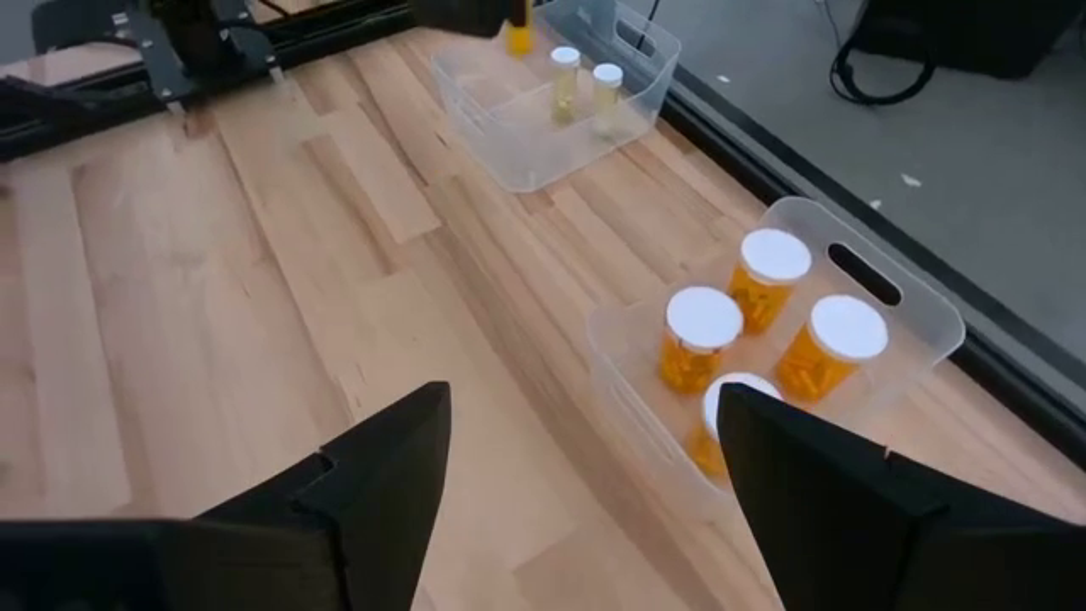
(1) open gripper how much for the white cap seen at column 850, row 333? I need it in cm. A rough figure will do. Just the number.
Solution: 5
